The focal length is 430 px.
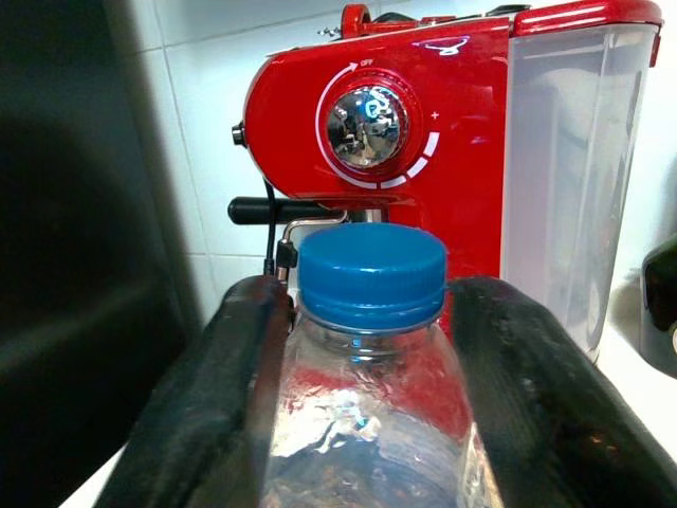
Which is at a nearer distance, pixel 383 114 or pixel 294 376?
pixel 294 376

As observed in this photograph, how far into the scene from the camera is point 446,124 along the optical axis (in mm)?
208

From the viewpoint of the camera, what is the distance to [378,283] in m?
0.079

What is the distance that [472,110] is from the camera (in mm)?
203

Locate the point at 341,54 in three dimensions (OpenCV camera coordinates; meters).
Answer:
(0.001, -0.096, 0.213)

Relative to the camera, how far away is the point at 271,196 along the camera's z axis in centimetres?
32.8

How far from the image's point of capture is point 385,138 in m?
0.214

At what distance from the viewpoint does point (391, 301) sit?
0.080 meters

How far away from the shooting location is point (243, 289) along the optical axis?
0.088 m

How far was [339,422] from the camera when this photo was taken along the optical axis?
0.315 feet

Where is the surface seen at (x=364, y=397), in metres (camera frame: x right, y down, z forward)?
(0.006, 0.033, 0.094)

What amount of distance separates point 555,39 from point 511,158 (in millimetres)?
54

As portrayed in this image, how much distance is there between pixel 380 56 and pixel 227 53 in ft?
1.076

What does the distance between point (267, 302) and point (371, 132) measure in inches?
5.99

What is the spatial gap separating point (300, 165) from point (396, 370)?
171mm

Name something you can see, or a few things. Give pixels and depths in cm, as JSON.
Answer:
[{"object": "red coffee machine", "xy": [402, 118], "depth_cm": 20.9}, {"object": "blue cap", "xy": [370, 275], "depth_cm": 7.8}]

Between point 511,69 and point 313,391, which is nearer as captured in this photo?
point 313,391

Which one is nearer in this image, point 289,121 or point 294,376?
point 294,376
